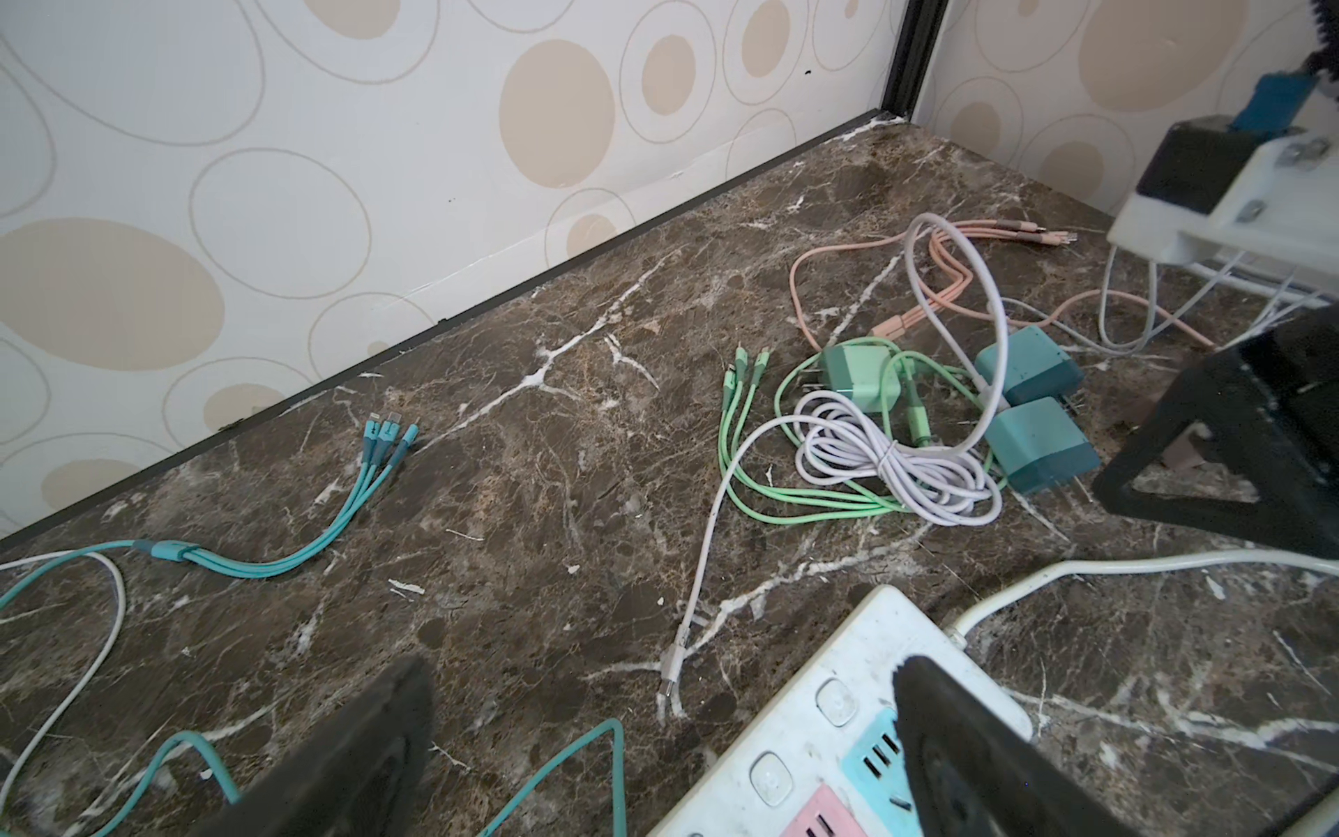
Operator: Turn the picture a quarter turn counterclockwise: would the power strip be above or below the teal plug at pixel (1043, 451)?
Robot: below
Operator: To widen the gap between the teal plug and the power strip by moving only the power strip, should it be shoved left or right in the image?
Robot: left
